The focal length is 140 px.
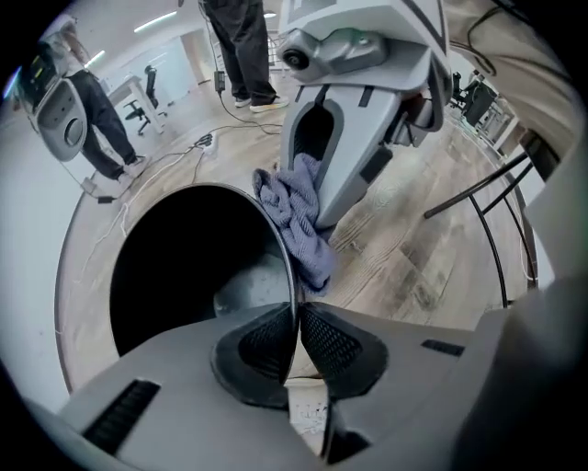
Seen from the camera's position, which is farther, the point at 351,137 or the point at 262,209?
the point at 262,209

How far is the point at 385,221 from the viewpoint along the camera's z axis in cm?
36.7

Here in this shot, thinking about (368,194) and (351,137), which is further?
(368,194)

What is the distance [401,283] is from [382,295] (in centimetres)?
6.4

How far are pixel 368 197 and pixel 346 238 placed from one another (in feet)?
0.558

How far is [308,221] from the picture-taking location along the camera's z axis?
9.0 cm

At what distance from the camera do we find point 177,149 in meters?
0.678

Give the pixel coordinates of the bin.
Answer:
(291, 276)

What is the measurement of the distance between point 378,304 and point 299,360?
22.3cm

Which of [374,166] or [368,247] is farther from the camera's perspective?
[368,247]

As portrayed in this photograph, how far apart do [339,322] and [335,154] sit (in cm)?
9.7

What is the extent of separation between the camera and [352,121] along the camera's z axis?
6.0cm

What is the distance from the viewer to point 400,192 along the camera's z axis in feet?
1.331

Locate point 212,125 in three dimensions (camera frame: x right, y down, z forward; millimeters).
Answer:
(-592, -790, 756)

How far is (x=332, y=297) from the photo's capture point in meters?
0.300

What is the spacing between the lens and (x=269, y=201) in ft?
0.307

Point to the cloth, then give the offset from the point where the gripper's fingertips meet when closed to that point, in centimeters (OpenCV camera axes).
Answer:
(299, 215), offset (-0.5, -6.6, -2.2)

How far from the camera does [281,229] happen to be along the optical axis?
0.309 feet

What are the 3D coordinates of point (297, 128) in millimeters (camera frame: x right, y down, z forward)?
(2, -87, 96)
